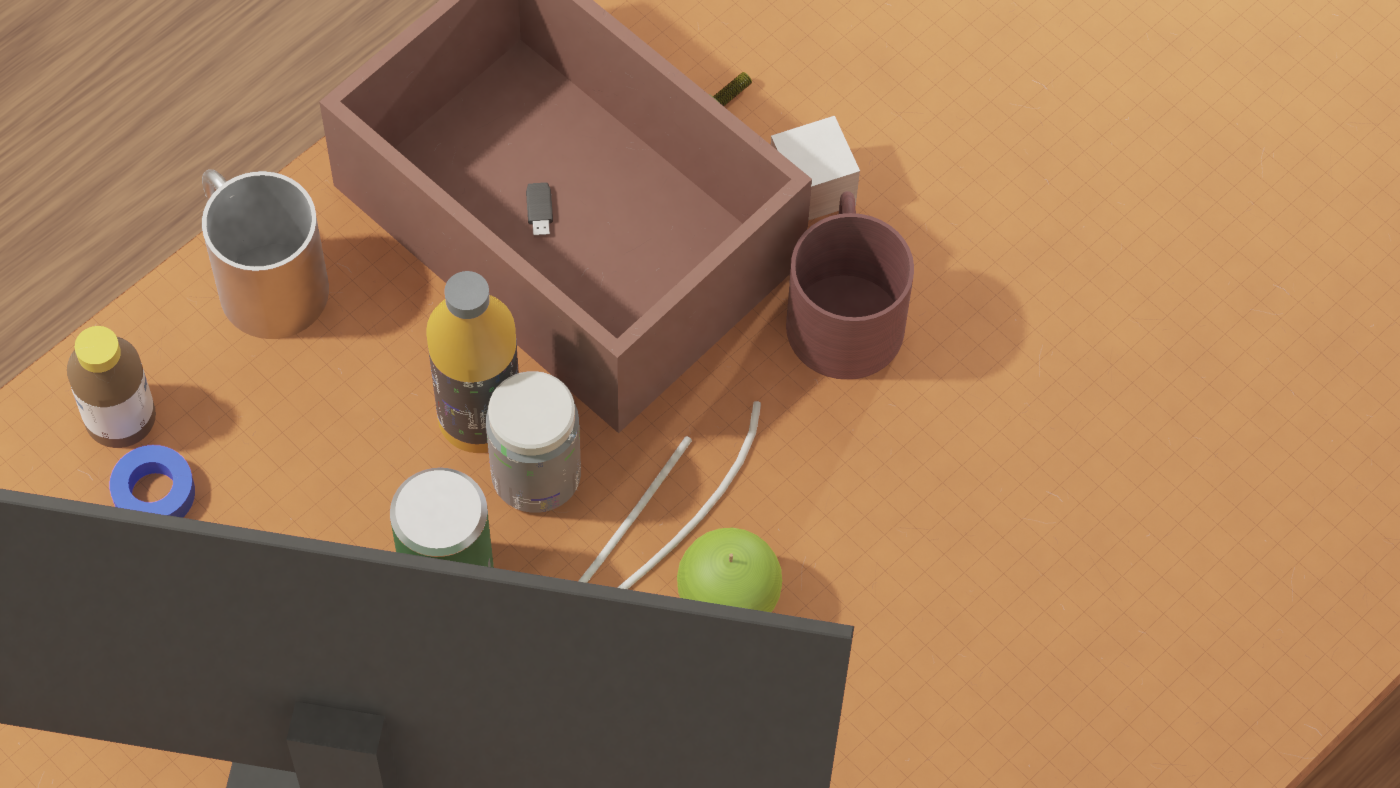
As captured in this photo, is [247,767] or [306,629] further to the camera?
[247,767]

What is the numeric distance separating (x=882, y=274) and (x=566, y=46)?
29.9 centimetres

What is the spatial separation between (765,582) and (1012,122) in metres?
0.457

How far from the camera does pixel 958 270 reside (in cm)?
238.0

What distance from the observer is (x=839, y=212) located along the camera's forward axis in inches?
92.61

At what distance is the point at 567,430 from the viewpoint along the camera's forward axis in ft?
7.208

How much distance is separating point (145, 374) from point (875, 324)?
53.6 cm

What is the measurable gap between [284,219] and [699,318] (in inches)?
12.56

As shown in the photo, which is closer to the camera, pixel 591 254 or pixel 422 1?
pixel 591 254

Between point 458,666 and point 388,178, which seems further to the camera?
point 388,178

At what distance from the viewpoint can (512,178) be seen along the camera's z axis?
240.7 cm

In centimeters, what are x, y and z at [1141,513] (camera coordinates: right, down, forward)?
(31.8, 8.6, 229.3)

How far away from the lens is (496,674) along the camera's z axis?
5.996 ft

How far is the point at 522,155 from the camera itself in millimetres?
2416

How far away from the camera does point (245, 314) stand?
91.23 inches

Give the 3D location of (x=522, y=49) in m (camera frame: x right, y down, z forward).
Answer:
(-0.137, -0.266, 2.459)

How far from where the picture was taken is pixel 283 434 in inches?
90.97
